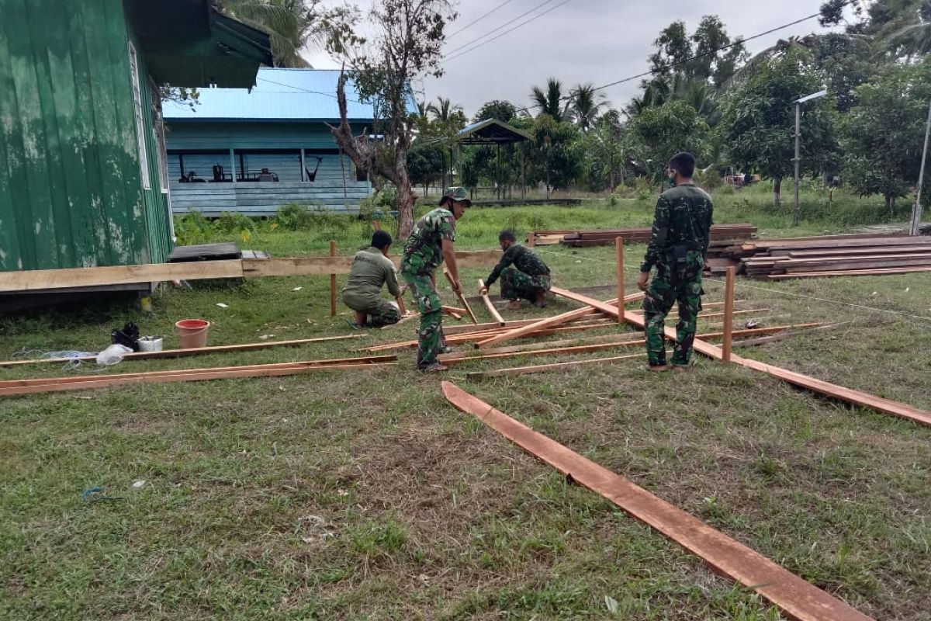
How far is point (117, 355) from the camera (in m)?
6.227
